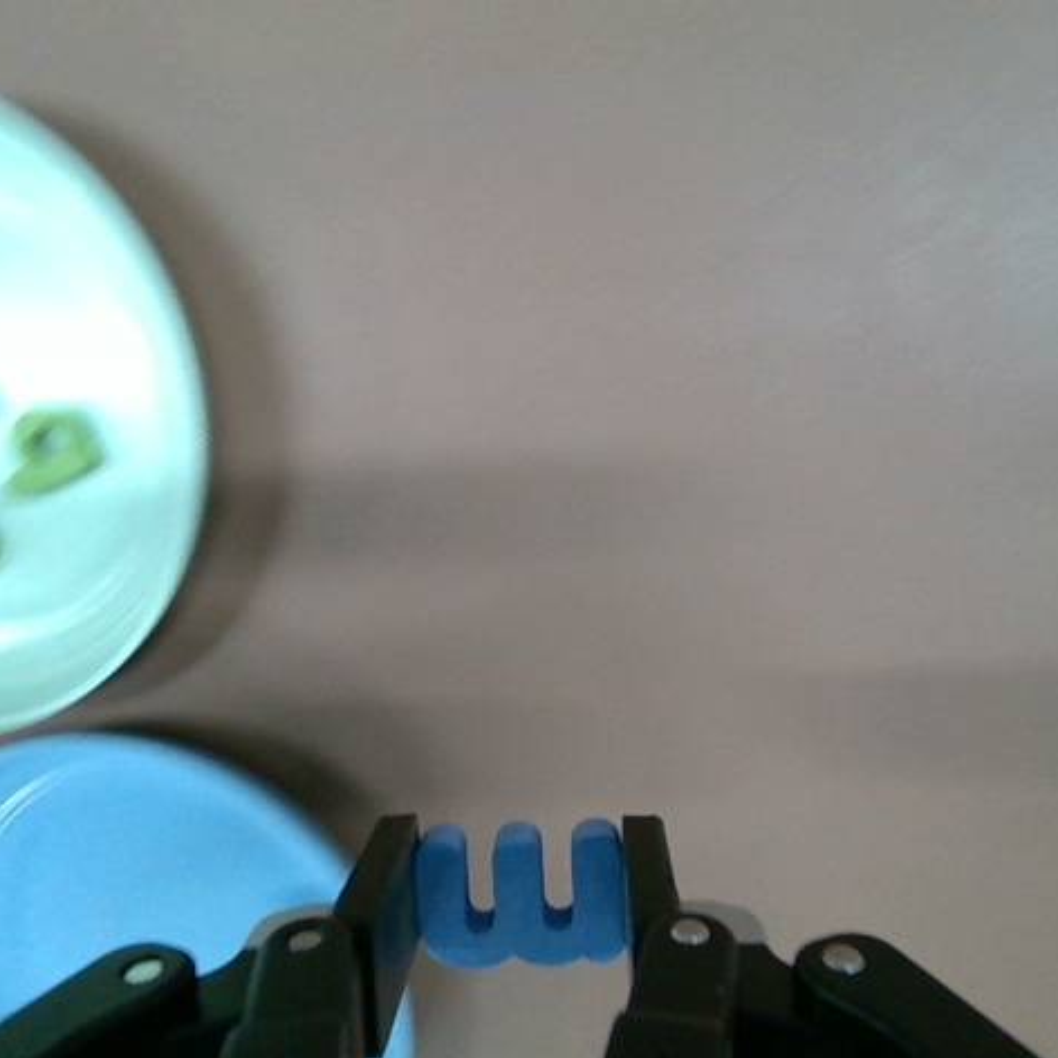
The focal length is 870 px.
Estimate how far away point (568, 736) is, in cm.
28.4
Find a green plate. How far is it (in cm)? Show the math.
Location: (30, 415)
Opposite edges: (31, 119), (31, 722)
Apparent span = 722 - 119 = 603 px
Physical span ≈ 19.1 cm
Distance = focal length × physical span / apparent span = 870 × 19.1 / 603 = 27.6 cm
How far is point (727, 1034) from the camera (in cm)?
9.1
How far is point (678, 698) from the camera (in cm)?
27.7
